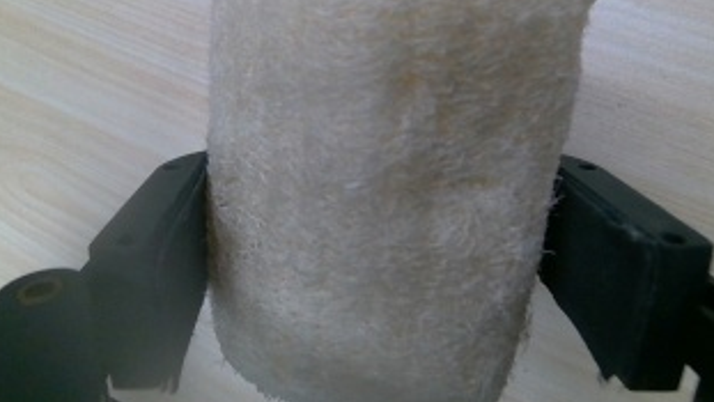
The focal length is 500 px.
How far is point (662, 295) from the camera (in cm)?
6.7
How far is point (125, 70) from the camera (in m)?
0.190
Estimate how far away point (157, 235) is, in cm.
7.1
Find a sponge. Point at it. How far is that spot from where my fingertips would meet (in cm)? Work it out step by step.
Where the fingertips would meet: at (367, 182), depth ~ 11.2 cm
Sponge: at (400, 10), depth ~ 5.9 cm
Ahead = object depth - fingertip depth = 5.9 - 11.2 = -5.3 cm
Right of the fingertips ~ 0.0 cm
Down from the fingertips ~ -2.3 cm
Straight-line distance = sqrt(ahead**2 + right**2 + down**2) = sqrt((-5.3)**2 + 0.0**2 + (-2.3)**2) = 5.8 cm
